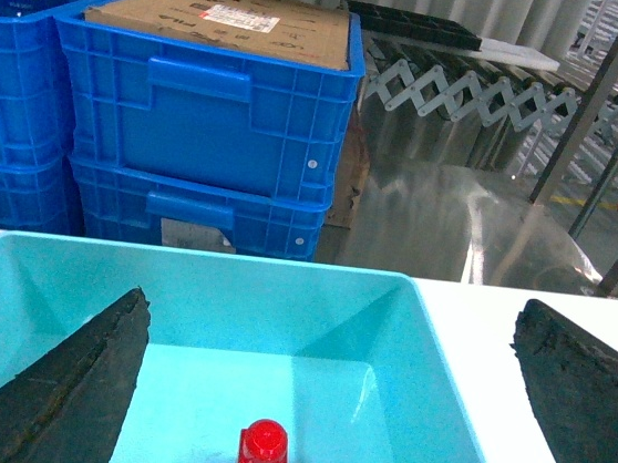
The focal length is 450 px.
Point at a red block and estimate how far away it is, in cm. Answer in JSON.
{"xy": [261, 444], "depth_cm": 26.8}
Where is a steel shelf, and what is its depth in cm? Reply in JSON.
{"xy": [585, 120], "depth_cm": 117.1}
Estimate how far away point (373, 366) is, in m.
0.377
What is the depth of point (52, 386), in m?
0.071
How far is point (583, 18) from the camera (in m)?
1.874
